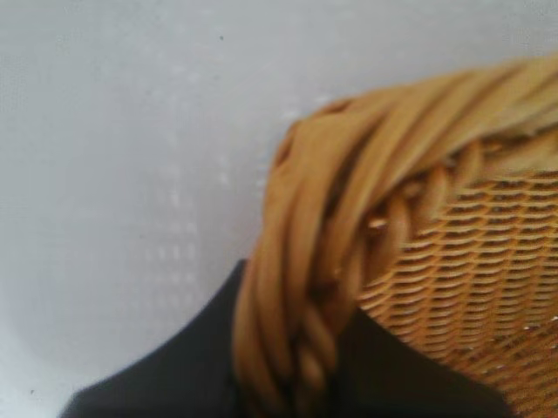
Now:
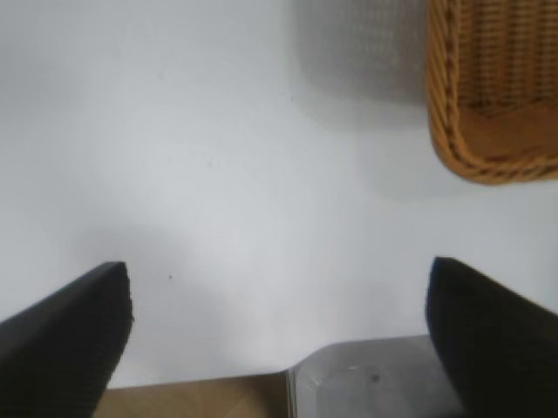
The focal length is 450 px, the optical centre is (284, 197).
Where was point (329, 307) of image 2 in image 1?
out of view
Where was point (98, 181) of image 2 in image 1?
out of view
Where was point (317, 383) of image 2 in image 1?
out of view
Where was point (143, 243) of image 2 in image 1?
out of view
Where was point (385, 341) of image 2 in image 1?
out of view
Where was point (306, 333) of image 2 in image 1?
out of view
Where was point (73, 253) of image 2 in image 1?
out of view
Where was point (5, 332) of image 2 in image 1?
on the gripper
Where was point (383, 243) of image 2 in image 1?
out of view
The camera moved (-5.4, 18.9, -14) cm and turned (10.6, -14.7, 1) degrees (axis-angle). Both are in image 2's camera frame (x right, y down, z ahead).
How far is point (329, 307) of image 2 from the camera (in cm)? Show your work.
Same point in image 1: out of view, so can't triangulate
Estimated depth: about 35.4 cm
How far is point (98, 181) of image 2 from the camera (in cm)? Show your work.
Same point in image 1: out of view, so can't triangulate
Estimated depth: about 31.3 cm
